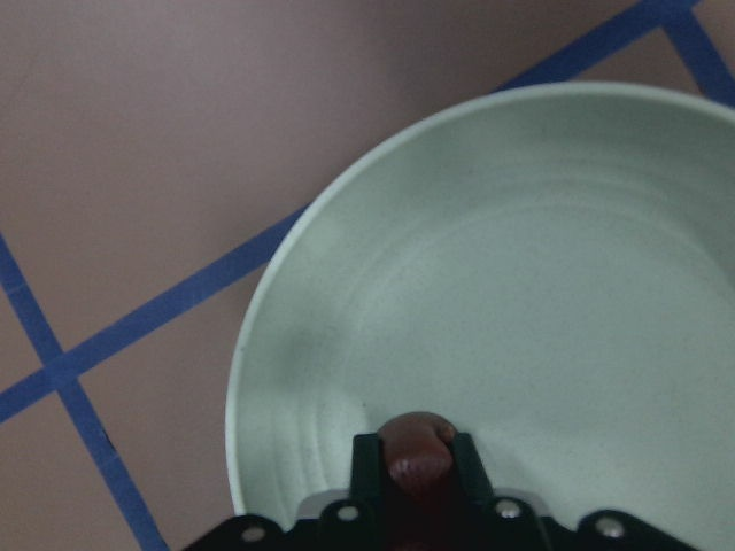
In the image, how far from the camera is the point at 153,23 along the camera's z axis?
187mm

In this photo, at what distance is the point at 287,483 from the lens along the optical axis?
17.1 centimetres

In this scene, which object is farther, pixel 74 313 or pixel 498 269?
pixel 74 313

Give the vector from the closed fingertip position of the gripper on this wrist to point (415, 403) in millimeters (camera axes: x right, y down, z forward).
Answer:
(2, -16, 14)

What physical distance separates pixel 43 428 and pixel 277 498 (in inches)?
3.82

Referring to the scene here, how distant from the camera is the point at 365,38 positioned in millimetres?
178

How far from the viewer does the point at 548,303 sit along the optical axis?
0.17 meters

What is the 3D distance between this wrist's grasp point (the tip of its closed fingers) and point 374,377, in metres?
0.03

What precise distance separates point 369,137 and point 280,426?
0.326 feet

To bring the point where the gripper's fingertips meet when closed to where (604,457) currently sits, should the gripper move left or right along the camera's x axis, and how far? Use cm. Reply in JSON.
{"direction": "right", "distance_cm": 6.2}

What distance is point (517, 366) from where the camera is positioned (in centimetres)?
17.1

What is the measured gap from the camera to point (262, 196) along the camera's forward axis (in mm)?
183

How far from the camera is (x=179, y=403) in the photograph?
18.9 centimetres

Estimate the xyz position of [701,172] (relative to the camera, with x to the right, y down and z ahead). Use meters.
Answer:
(0.095, -0.029, 0.153)

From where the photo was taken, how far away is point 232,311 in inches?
7.32

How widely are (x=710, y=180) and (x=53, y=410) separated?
0.763 feet

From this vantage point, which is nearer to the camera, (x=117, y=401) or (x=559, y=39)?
(x=559, y=39)

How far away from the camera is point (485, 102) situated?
0.483ft

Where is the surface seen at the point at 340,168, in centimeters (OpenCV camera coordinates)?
(-1.1, -3.6, 18.0)

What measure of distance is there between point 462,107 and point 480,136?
0.01m

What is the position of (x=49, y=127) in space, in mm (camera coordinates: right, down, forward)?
(-118, -54, 193)

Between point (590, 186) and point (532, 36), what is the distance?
5.3 centimetres

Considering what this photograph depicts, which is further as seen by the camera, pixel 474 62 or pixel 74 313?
pixel 74 313

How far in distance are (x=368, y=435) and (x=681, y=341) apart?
101mm

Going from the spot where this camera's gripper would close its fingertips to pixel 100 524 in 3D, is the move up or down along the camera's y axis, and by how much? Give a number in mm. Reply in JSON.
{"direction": "down", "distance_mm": 33}
